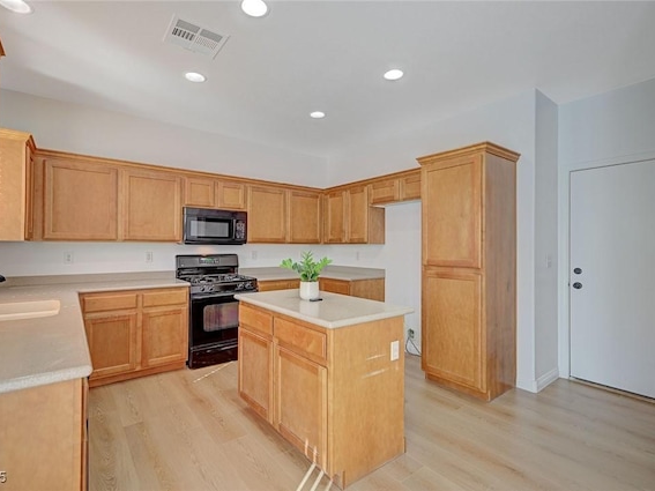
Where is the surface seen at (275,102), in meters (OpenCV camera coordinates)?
(-0.53, -1.46, 3.52)

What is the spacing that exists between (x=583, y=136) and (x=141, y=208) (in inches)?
178

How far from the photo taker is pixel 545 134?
135 inches

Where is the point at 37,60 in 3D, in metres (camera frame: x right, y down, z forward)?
(-2.30, -1.46, 2.65)

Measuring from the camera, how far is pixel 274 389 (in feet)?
7.70

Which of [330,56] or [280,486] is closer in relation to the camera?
[280,486]

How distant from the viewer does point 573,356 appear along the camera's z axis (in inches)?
141

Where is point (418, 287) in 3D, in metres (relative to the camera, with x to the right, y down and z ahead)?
(1.10, 0.51, 4.32)

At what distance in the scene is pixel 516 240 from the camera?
3372mm

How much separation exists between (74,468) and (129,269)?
307 centimetres

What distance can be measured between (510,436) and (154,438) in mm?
2456

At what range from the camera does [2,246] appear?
3144mm

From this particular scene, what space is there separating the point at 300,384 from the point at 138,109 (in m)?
3.36

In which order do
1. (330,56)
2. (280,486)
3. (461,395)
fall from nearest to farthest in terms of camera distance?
1. (280,486)
2. (330,56)
3. (461,395)

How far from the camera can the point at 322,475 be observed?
200 cm

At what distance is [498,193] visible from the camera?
3143 mm

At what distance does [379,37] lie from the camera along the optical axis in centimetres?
243

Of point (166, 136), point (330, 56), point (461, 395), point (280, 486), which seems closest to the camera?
point (280, 486)

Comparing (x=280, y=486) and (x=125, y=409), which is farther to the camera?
(x=125, y=409)

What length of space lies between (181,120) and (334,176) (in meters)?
2.45

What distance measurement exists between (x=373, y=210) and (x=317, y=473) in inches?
128

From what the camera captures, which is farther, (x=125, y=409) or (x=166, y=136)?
(x=166, y=136)

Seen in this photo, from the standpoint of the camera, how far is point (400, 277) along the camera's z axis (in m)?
4.55
